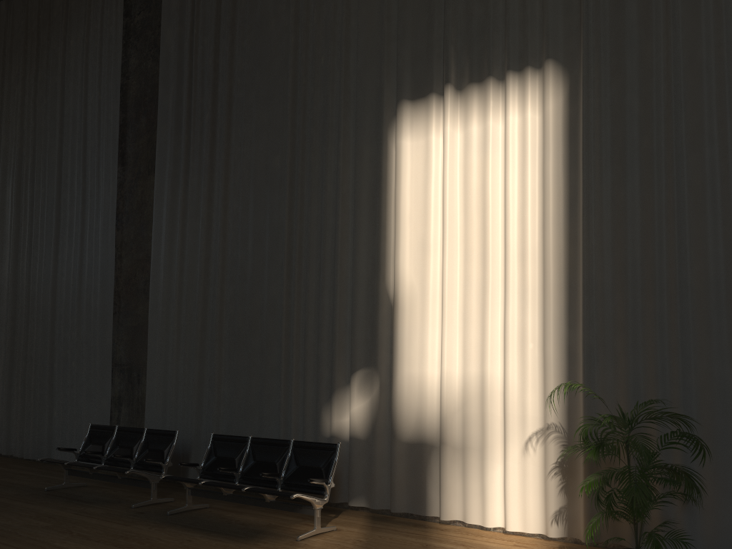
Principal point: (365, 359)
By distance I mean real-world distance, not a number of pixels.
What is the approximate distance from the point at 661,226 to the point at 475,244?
1.69m

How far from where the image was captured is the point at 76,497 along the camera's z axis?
24.7 ft

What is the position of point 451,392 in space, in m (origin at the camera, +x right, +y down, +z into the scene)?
(0.85, 0.32, 6.23)

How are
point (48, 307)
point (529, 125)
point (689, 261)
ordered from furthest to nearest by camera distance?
point (48, 307) > point (529, 125) > point (689, 261)

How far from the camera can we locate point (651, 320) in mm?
5219

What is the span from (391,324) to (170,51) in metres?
5.60

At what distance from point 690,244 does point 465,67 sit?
9.46 feet

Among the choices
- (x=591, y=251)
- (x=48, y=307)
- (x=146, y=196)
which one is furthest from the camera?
(x=48, y=307)

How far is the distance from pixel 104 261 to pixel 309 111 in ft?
14.0

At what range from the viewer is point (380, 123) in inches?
270

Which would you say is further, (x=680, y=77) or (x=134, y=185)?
(x=134, y=185)

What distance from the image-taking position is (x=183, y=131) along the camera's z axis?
8772 mm

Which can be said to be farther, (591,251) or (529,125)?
(529,125)

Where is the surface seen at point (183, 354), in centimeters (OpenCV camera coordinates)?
(-250, -7, 860)

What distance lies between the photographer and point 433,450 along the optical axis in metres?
6.36

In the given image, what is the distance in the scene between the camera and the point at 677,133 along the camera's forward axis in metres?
5.19

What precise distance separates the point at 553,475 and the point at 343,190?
12.6 feet

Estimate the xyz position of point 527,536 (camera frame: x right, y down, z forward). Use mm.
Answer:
(1519, 1668, 5921)

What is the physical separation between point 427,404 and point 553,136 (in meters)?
2.81

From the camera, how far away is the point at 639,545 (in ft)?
14.9

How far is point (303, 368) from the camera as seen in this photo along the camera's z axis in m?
7.39

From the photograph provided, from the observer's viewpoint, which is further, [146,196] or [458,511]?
[146,196]

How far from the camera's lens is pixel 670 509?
5.10m
